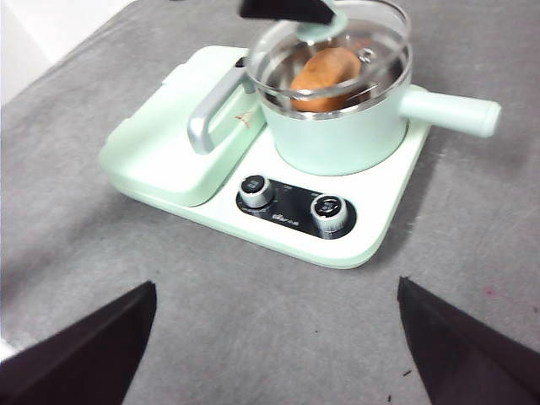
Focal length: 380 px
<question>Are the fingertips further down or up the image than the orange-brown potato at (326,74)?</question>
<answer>The fingertips are further down in the image.</answer>
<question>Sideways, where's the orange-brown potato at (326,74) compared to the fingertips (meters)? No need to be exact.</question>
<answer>Estimate: 0.05 meters right.</answer>
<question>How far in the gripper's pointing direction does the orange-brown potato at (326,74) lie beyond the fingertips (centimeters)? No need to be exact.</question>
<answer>Something like 29 centimeters.</answer>
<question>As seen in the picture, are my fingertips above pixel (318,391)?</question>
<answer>Yes.</answer>
